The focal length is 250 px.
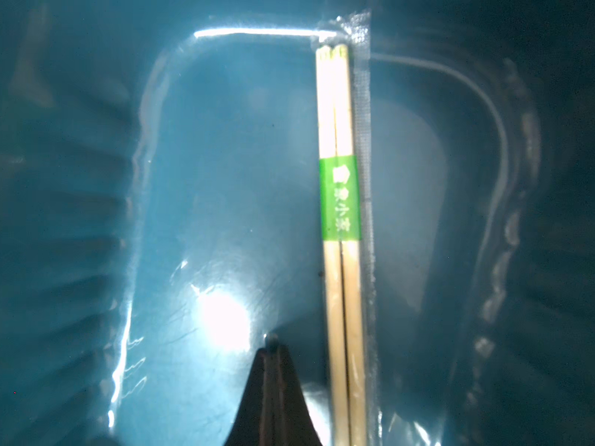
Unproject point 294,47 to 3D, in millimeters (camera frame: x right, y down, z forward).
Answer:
(-2, -59, 89)

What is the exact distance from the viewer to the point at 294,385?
0.247 feet

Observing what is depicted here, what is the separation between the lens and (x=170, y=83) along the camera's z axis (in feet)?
0.301

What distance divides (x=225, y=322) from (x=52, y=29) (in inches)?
4.16

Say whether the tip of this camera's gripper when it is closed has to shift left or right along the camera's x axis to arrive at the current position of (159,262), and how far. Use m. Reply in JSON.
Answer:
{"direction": "left", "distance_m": 0.050}

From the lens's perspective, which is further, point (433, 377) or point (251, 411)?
point (433, 377)

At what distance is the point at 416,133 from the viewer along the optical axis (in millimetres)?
88

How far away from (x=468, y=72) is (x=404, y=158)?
0.030 meters

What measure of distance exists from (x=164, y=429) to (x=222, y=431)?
29 mm

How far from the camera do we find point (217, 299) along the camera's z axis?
0.103m

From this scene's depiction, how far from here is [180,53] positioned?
90 millimetres

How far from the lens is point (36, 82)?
0.064 meters

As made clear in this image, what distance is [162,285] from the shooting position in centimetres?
10.2

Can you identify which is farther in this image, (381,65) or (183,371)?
(183,371)

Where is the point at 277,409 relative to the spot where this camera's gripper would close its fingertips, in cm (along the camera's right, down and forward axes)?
(0.3, -0.4, -3.0)

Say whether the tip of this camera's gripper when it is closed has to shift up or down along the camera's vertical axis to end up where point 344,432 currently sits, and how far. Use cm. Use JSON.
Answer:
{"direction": "down", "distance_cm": 2.5}

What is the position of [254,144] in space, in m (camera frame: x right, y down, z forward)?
(-0.017, -0.028, 0.092)

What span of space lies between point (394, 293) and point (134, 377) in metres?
0.121

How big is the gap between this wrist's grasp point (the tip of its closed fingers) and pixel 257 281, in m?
0.030

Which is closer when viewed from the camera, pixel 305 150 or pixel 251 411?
pixel 251 411

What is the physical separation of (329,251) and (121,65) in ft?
0.317

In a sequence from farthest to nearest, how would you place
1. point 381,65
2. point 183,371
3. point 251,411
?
point 183,371 → point 381,65 → point 251,411

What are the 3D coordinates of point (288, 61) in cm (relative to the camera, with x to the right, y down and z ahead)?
(-0.4, -5.5, 9.0)

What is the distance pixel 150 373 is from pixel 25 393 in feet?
0.137

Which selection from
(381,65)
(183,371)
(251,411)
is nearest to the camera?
(251,411)

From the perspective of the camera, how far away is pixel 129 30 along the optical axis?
0.078m

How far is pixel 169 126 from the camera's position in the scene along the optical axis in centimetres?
9.3
